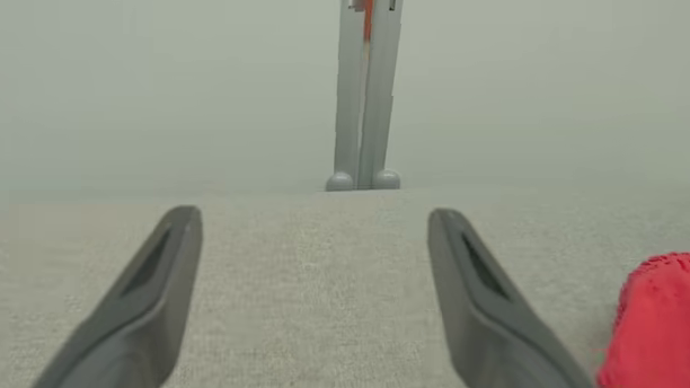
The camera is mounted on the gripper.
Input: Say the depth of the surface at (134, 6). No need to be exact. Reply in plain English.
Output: The surface at (134, 6) has a depth from the camera of 0.64m.
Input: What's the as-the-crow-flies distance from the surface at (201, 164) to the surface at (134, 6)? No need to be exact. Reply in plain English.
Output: From the surface at (201, 164) to the surface at (134, 6) it is 0.22m.
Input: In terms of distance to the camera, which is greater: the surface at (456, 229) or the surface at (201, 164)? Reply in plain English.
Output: Given the surface at (456, 229) and the surface at (201, 164), the farther one from the lens is the surface at (201, 164).
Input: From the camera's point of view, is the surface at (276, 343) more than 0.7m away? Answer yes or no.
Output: no
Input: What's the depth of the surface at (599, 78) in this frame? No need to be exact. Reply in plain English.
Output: From the look of it, the surface at (599, 78) is 0.81m from the camera.
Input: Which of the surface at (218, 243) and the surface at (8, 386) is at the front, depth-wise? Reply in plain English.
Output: Out of the surface at (218, 243) and the surface at (8, 386), closest to the camera is the surface at (8, 386).
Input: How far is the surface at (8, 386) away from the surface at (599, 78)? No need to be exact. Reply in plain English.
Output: Measured in 3D, the distance from the surface at (8, 386) to the surface at (599, 78) is 0.81m.
